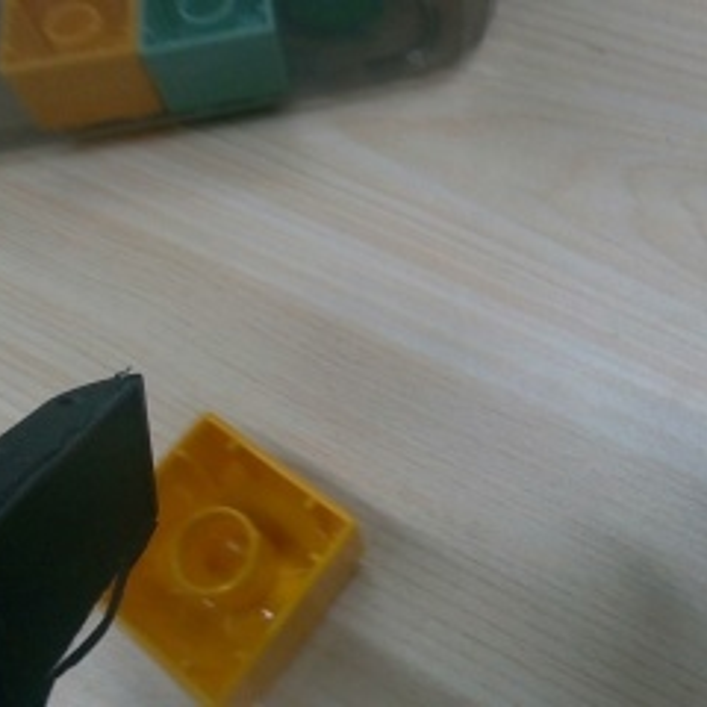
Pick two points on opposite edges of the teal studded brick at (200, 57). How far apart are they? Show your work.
Physical size: about 3.2 cm
Opposite edges: (142, 57), (281, 57)
Size in pixels = 281 - 142 = 139 px
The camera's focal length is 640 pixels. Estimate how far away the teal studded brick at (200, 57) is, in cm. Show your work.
Depth = focal length * physical size / size in pixels = 640 * 3.2 / 139 = 14.7 cm
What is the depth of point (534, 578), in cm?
11.2
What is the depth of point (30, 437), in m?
0.070
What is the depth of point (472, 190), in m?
0.156
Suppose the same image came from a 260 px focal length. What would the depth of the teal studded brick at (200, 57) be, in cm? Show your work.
Depth = focal length * physical size / size in pixels = 260 * 3.2 / 139 = 6.0 cm
